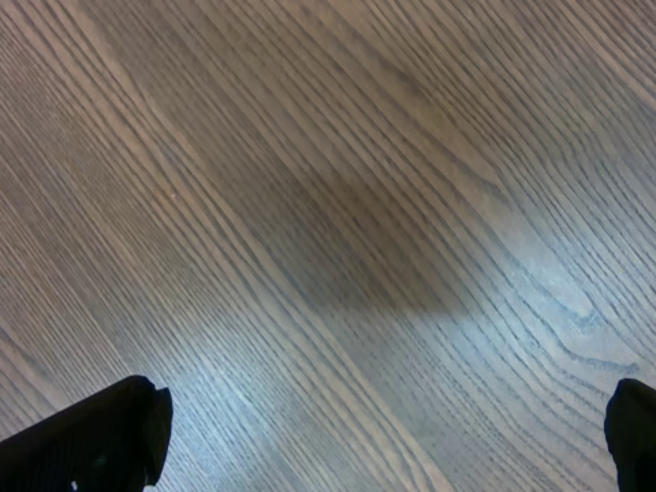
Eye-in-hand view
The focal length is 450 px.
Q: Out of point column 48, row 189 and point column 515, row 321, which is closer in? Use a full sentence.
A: Between point column 515, row 321 and point column 48, row 189, the nearer to the camera turns out to be point column 515, row 321.
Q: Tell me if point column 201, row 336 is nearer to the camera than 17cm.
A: no
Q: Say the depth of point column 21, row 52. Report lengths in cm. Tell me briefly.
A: Point column 21, row 52 appears at a camera distance of 28.1cm.
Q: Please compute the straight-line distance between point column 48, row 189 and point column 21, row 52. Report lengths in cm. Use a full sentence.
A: A straight line from point column 48, row 189 to point column 21, row 52 would be 8.2cm long.
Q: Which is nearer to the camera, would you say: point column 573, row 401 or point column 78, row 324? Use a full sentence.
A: Of point column 78, row 324 and point column 573, row 401, the one nearer the lens is point column 573, row 401.
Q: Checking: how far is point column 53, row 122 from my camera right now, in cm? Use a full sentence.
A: The picture puts point column 53, row 122 at a depth of 28.0cm.
